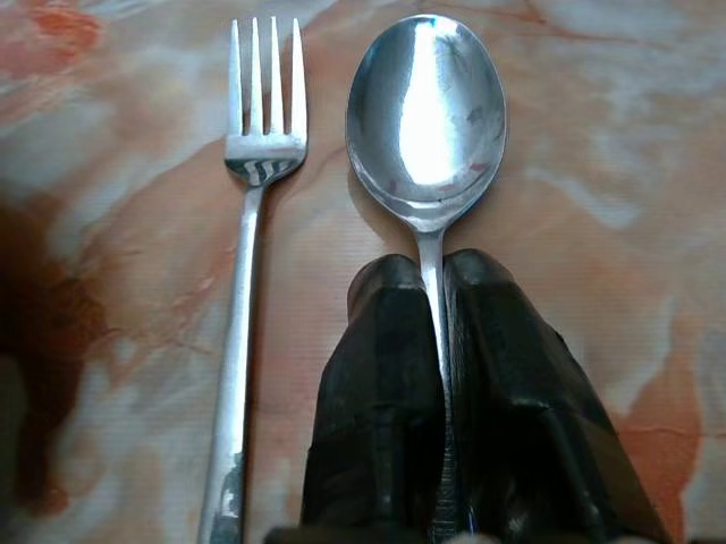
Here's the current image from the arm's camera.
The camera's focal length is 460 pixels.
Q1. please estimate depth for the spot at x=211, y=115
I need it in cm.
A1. 14.1 centimeters.

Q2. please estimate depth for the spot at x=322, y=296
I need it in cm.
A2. 11.1 centimeters.

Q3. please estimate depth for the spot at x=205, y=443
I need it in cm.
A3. 9.7 centimeters.

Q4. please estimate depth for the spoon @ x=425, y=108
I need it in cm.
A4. 12.1 centimeters.

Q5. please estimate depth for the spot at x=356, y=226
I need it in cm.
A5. 11.9 centimeters.

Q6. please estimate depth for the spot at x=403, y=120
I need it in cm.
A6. 12.2 centimeters.

